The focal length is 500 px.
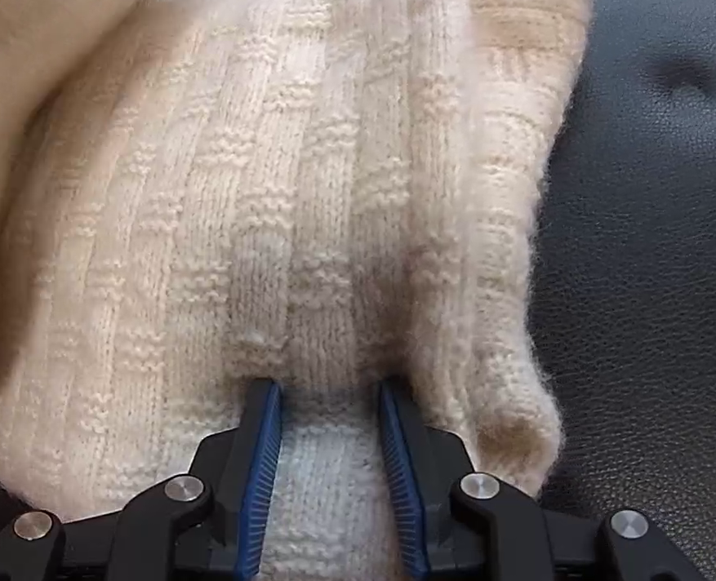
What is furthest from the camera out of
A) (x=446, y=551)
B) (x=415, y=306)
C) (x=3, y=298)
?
(x=3, y=298)

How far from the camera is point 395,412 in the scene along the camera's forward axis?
10.1 cm

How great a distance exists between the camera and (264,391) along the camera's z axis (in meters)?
0.11

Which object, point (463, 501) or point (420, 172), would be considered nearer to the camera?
point (463, 501)

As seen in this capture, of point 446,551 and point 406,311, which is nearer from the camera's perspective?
point 446,551

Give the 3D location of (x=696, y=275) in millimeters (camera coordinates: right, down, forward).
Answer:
(97, -2, 119)

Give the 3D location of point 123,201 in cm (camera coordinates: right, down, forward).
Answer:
(-6.8, -2.5, 13.2)

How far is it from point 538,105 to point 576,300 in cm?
5.4

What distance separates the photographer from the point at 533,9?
0.13m

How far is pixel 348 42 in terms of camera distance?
0.434 ft

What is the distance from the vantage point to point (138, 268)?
0.12 metres

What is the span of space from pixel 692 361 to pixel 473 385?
67 mm

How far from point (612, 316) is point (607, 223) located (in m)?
0.03

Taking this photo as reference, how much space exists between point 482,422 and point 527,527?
3.5 centimetres

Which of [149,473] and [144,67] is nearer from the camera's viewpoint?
[149,473]

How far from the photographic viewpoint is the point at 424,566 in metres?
0.07

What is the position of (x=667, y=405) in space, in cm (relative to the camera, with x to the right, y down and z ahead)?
(8.2, 3.2, 11.2)

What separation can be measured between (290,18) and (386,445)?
0.13 m

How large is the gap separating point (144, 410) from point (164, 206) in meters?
0.06

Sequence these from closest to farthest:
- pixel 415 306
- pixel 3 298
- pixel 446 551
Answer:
pixel 446 551, pixel 415 306, pixel 3 298

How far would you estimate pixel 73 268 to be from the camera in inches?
5.17

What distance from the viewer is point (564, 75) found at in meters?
0.13

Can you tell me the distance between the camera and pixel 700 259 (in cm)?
11.9
